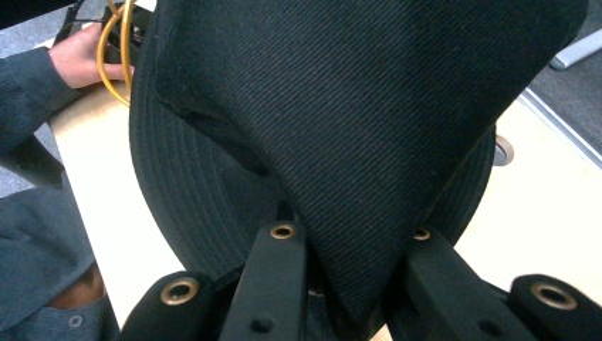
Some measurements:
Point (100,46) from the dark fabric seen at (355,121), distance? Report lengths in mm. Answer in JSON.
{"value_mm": 440}
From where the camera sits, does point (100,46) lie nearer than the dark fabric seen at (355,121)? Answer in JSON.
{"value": false}
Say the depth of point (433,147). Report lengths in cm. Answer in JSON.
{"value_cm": 6.8}
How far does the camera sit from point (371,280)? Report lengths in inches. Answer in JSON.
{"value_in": 2.8}
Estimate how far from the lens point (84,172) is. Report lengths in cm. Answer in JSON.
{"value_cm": 42.9}
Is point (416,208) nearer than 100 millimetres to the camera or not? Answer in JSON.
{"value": true}
